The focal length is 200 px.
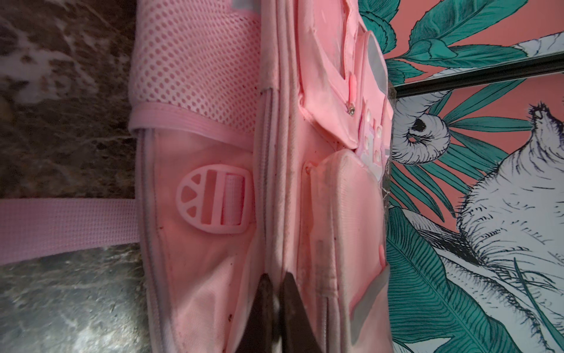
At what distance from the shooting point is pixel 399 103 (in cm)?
68.8

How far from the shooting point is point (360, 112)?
8.04 inches

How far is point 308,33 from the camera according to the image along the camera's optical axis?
4.31 inches

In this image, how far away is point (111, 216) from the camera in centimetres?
11.5

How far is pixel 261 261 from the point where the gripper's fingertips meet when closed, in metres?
0.012

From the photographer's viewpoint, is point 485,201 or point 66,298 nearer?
point 66,298

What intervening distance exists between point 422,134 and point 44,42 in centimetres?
80.0

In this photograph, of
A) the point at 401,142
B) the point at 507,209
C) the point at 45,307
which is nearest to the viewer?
the point at 45,307

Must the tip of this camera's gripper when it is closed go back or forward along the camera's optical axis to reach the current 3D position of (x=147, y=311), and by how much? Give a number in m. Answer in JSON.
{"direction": "forward", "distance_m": 0.036}

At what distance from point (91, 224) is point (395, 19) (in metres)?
0.560

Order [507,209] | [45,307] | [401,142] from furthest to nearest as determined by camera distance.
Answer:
[401,142]
[507,209]
[45,307]

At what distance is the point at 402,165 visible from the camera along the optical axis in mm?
667

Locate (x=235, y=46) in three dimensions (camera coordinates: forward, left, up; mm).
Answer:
(105, 22, 62)

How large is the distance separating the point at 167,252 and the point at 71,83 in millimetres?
95

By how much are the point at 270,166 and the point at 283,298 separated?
5.3 cm

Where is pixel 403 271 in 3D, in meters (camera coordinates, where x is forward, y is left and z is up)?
(0.643, -0.416, -0.307)

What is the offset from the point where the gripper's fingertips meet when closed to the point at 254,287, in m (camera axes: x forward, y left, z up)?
(0.003, 0.010, -0.003)

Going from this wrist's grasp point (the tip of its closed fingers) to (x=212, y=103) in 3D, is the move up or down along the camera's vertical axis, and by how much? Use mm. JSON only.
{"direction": "up", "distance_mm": 84}

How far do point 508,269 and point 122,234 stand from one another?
80.4 centimetres

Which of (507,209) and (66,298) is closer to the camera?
(66,298)

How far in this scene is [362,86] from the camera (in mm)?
208

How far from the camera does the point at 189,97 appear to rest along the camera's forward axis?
0.099 m

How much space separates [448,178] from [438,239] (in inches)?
6.85

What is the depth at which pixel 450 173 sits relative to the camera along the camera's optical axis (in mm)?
585

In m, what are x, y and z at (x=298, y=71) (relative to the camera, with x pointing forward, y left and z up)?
(0.110, -0.012, 0.052)

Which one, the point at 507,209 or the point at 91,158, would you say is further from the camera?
the point at 507,209

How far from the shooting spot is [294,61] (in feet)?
0.328
